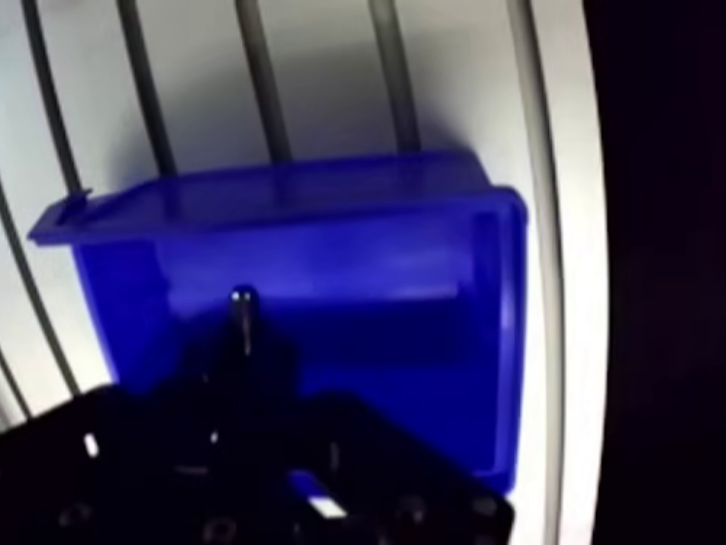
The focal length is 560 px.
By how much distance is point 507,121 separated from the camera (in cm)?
19.8

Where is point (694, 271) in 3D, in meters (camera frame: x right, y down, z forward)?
(0.788, -0.007, 1.149)

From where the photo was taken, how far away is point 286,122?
0.207m

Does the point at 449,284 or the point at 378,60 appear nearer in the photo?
the point at 378,60

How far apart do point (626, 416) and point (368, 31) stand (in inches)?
54.58

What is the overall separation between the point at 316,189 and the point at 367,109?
53mm

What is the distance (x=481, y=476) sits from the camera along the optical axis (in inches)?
6.89

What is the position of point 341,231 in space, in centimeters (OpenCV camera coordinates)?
(-0.9, -1.6, 21.9)

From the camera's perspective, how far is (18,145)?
22.1 centimetres

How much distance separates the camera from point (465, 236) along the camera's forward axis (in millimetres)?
215

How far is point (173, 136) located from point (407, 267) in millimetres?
110

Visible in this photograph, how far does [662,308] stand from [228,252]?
1236mm

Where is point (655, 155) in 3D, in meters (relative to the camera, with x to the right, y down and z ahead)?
(0.627, -0.252, 1.054)

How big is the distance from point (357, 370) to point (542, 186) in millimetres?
110

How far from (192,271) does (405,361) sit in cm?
10.0

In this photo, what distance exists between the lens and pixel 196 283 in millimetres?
235

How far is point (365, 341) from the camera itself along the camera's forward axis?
0.771ft

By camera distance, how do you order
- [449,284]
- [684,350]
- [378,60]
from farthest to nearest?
[684,350], [449,284], [378,60]

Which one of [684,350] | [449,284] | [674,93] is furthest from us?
[684,350]

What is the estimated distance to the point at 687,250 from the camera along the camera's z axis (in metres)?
1.130

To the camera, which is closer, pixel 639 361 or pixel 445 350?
pixel 445 350

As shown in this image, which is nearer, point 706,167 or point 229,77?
point 229,77

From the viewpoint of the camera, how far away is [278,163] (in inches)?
8.47
